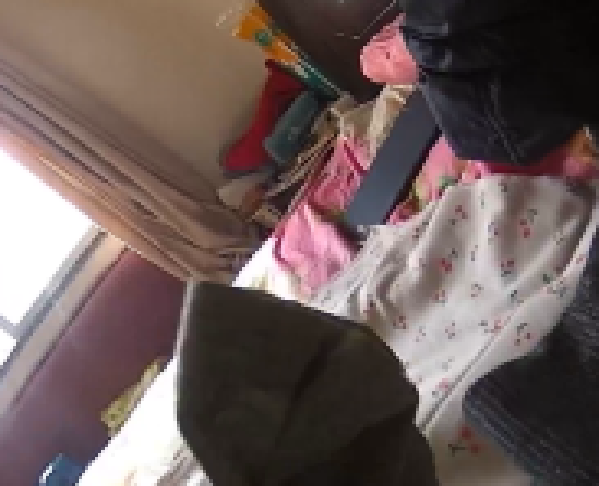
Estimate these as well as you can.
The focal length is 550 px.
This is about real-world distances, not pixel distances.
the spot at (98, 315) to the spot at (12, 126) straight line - 0.86 m
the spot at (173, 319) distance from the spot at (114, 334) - 0.25 m
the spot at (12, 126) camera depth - 2.00 m
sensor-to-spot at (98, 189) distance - 2.05 m
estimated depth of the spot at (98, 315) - 2.09 m
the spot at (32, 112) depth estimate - 2.03 m
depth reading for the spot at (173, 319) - 2.09 m
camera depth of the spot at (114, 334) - 2.08 m
